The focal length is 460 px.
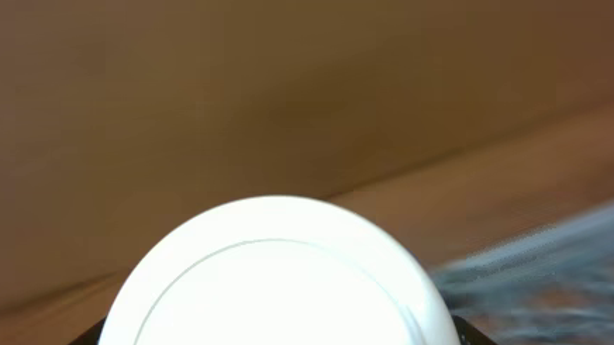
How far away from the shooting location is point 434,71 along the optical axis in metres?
0.453

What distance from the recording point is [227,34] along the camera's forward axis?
0.355 m

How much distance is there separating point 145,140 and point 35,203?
13.7cm

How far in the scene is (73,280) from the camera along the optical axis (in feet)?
1.868

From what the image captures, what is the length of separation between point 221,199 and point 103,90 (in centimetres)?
19.7

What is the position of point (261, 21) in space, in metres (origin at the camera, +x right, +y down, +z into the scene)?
(-0.036, -0.118, 0.354)

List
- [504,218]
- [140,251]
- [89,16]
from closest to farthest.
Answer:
[89,16] < [504,218] < [140,251]

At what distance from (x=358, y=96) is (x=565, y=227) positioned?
216 mm

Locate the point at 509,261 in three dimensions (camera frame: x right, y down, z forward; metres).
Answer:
(0.168, 0.074, 0.389)

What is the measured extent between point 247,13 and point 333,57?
0.303 ft

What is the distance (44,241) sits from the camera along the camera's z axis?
49.2 centimetres

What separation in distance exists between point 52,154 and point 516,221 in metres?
0.466

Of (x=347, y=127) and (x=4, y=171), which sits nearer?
(x=4, y=171)

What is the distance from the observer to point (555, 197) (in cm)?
50.2

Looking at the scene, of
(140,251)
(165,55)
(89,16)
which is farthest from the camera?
(140,251)

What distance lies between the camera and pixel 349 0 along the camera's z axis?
14.29 inches

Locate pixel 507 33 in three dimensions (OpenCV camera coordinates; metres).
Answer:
(0.190, -0.133, 0.443)

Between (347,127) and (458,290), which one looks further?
(347,127)

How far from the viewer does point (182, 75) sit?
0.372 m

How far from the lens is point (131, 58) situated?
0.345 metres

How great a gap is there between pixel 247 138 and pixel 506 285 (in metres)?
0.274

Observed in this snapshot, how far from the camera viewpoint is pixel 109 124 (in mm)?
390

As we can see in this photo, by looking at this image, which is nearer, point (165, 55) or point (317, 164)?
point (165, 55)
